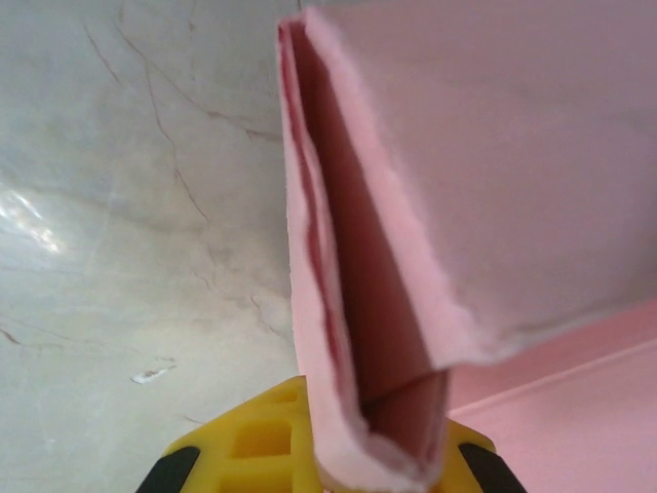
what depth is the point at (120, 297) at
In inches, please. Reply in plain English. Maybe 3.7 in.
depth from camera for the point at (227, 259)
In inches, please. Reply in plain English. That's 4.0 in.
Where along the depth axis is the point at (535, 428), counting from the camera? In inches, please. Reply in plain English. About 5.2 in from the camera.
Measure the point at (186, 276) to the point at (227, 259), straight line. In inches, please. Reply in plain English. I get 0.4 in.
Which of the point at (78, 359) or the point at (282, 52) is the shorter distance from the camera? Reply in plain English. The point at (282, 52) is closest.
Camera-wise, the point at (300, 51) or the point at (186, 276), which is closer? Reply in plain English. Looks like the point at (300, 51).
